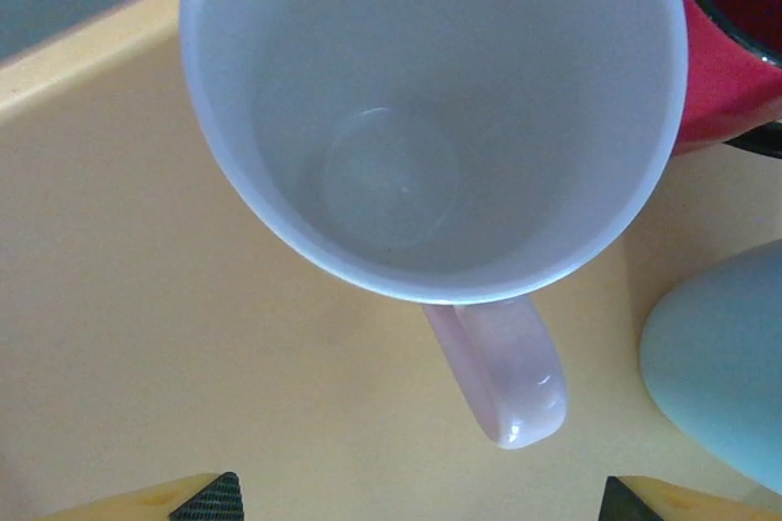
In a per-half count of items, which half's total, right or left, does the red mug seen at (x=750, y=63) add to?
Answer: Right.
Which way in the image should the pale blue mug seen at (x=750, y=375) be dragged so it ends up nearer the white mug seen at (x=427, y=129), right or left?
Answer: Left.
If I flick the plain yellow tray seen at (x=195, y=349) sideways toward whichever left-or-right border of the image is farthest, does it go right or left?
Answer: Right.
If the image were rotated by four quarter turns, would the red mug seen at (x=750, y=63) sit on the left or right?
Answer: Right.
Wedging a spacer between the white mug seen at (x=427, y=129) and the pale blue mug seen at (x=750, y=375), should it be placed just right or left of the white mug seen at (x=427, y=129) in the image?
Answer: Right.
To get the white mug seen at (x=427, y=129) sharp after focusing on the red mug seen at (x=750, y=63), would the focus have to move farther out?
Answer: Yes.
